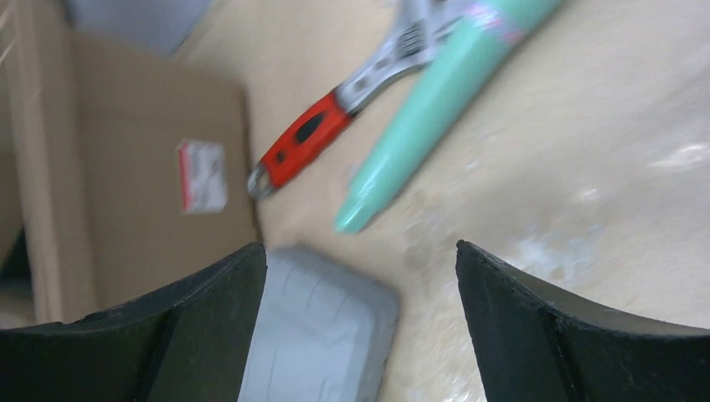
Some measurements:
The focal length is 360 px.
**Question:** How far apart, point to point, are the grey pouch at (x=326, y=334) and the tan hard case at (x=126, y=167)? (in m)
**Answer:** 0.18m or so.

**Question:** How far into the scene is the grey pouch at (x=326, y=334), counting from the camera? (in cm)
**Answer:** Maybe 26cm.

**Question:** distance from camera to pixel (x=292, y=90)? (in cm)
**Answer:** Looks like 33cm.

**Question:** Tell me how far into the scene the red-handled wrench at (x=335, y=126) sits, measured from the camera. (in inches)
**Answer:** The red-handled wrench at (x=335, y=126) sits about 11in away.

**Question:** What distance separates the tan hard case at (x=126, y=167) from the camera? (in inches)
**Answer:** Roughly 10in.

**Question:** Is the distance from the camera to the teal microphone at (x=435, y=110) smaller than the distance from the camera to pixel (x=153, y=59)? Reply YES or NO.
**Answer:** YES

